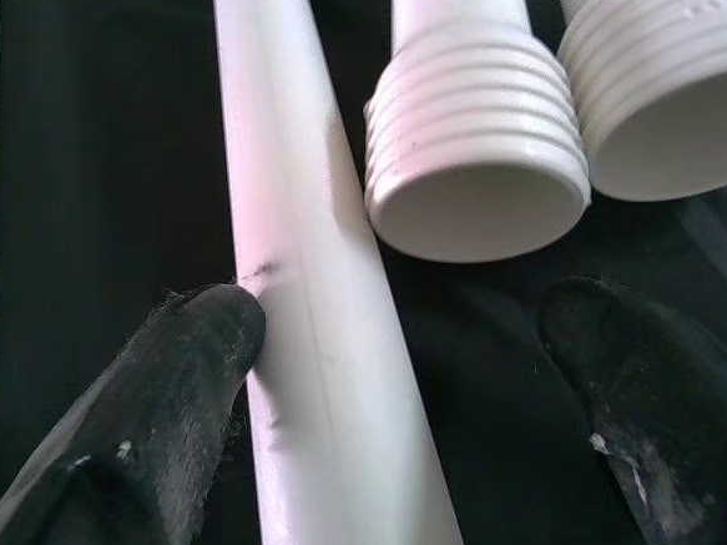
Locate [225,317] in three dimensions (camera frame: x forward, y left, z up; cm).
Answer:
(8.3, 2.3, -0.7)

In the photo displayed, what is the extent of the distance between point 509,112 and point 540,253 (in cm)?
4.4

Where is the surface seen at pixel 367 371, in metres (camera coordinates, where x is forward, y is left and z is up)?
(0.096, -0.001, -0.019)

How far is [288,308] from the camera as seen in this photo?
0.102m

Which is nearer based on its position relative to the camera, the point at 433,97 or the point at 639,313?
the point at 639,313

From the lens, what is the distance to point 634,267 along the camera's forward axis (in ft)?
0.410

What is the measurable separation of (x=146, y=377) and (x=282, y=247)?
5.0 cm

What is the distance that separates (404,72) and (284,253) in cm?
4.8

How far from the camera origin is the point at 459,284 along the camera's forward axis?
0.127m

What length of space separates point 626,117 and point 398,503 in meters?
0.087

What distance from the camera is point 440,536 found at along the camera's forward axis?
8.6cm

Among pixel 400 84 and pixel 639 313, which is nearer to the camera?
pixel 639 313

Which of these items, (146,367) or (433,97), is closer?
(146,367)

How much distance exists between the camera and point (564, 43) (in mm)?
116

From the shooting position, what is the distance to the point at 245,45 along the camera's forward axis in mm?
139

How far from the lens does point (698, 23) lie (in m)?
0.095

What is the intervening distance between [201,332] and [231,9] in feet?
0.376

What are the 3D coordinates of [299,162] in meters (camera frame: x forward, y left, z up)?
(0.118, 0.015, 0.026)

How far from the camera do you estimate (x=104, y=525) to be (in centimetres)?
5.7

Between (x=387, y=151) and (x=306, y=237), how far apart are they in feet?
0.085

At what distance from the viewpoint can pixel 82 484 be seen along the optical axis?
2.13 inches
